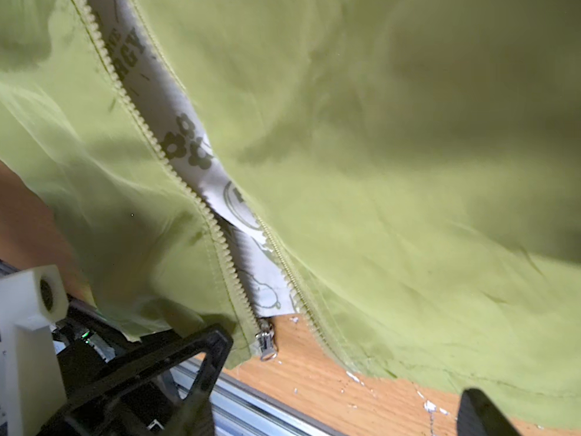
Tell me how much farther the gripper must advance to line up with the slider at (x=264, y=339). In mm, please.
Along the tool axis, the slider at (x=264, y=339) sits beyond the tool tip by 121 millimeters.
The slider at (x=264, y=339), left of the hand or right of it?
To center on the slider at (x=264, y=339), the arm must translate left.
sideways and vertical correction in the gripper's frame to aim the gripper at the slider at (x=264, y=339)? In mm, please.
In the gripper's own frame, pointing the fingers straight at the slider at (x=264, y=339) calls for a shift of 39 millimeters to the left and 105 millimeters down.
